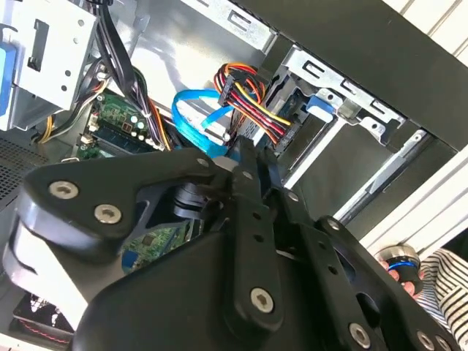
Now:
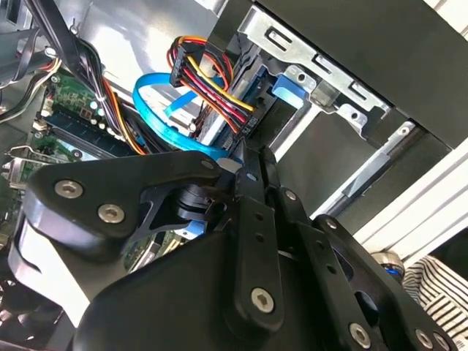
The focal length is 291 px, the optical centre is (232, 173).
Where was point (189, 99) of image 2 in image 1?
[223, 113]
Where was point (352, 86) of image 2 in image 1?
[372, 104]
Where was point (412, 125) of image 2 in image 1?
[423, 132]
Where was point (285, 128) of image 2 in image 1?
[316, 138]
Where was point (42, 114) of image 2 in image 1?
[90, 129]
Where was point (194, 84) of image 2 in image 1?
[239, 104]
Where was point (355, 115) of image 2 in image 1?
[375, 125]
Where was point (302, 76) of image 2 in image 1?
[331, 96]
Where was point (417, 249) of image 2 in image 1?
[431, 243]
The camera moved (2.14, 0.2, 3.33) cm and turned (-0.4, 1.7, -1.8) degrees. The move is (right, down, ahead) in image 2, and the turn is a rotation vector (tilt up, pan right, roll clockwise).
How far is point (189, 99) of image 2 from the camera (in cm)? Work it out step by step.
Match in image 1: (223, 113)
Lens distortion: small
Without the rotation = (223, 113) rotated by (0.4, -1.7, 1.8) degrees = (216, 110)
Parallax in x = 216 - 189 = 27 px
Pixels from centre = 216 - 232 = -16 px
Depth = (focal length * move right - pixels from centre * move ahead) / parallax = (291 * 2.14 - (-16) * 3.33) / 27 = (622.74 - (-53.28)) / 27 = 676.02 / 27 = 25.0 cm
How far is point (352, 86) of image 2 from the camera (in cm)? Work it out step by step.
Match in image 1: (372, 104)
Lens distortion: small
Without the rotation = (372, 104) rotated by (0.4, -1.7, 1.8) degrees = (364, 107)
Parallax in y = 107 - 86 = 21 px
Pixels from centre = 107 - 173 = -66 px
Depth = (focal length * move down - pixels from centre * move ahead) / parallax = (291 * 0.2 - (-66) * 3.33) / 21 = (58.2 - (-219.78)) / 21 = 277.98 / 21 = 13.2 cm
